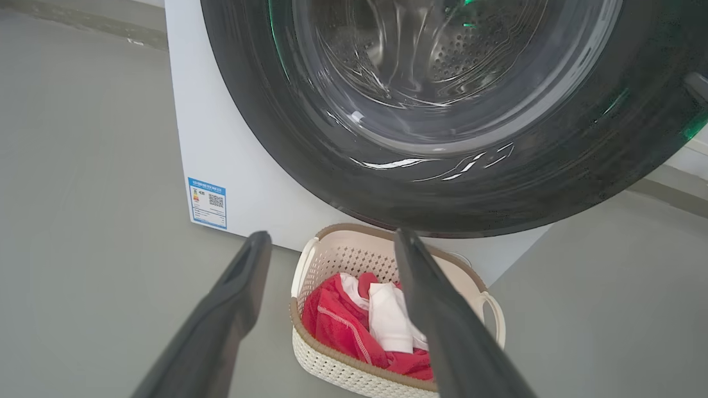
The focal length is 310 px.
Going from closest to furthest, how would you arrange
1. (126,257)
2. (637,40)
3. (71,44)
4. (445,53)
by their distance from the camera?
(637,40)
(445,53)
(126,257)
(71,44)

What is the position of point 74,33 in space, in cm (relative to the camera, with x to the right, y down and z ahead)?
(-113.7, -68.1, 116.8)

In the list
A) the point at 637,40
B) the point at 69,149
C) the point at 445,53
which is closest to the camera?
the point at 637,40

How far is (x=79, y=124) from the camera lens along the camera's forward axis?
0.812 m

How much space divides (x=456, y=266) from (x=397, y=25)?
1.302 feet

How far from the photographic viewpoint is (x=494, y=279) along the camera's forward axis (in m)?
0.613

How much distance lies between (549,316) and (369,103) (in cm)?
66.7

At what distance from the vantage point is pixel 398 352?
44.3 centimetres

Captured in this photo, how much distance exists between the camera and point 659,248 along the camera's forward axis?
1121 millimetres

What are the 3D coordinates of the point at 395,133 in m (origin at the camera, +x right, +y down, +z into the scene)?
(0.062, -0.098, 0.477)

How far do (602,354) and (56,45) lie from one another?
197.4cm

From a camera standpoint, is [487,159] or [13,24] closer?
[487,159]

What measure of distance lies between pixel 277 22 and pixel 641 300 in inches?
45.12

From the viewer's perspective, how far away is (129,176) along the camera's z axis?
0.726 m

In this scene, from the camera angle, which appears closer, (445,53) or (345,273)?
(445,53)

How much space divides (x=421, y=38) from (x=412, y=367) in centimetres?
45.4

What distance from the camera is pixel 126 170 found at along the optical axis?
73.8cm

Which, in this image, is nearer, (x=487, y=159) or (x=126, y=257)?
(x=487, y=159)

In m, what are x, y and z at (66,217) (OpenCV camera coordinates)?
(-0.598, 0.038, 0.594)

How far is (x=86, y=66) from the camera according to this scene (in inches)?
40.59

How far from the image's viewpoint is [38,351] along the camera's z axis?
0.414 m

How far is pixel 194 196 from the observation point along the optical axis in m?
0.622

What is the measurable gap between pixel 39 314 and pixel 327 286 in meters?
0.478
